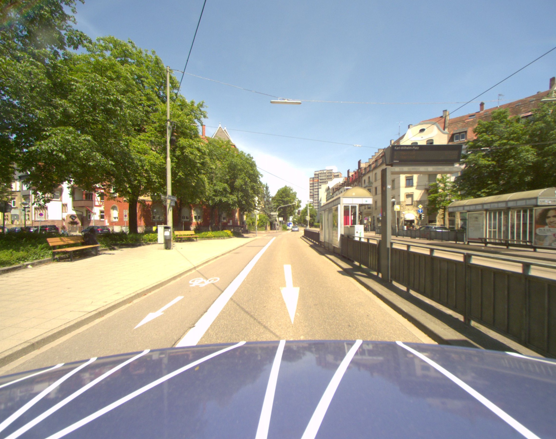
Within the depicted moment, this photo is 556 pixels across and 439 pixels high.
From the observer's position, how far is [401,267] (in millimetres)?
4517

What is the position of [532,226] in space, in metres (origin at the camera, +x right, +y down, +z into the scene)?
(12.18, 0.36, 10.50)

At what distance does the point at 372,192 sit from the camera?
56.6 m

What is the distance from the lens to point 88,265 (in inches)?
326

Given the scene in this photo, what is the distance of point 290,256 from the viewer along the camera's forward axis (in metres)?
11.5

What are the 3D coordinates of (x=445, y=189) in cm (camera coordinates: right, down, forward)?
(2644, -475, 3520)

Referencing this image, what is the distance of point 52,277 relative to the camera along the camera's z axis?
639 centimetres

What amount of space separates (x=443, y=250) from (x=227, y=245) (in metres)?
14.5

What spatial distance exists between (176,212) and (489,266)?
1532 inches

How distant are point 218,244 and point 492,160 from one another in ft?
91.7

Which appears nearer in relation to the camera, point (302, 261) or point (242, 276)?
point (242, 276)

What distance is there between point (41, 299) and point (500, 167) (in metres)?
34.5

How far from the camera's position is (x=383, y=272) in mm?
5205

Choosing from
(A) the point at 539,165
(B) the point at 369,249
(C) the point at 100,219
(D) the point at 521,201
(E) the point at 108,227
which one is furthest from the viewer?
(C) the point at 100,219

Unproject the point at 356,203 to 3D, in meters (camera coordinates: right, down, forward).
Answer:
(3.37, -0.68, 9.59)

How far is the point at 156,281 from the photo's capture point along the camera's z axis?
648 cm

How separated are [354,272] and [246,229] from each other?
3960cm

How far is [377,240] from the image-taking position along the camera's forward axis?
22.4 meters

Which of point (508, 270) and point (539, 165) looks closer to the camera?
point (508, 270)

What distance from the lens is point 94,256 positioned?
372 inches

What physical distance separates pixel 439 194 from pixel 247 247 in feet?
109

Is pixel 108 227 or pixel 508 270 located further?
pixel 108 227

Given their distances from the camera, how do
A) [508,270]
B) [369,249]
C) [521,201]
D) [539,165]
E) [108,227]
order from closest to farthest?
[369,249] → [508,270] → [521,201] → [539,165] → [108,227]
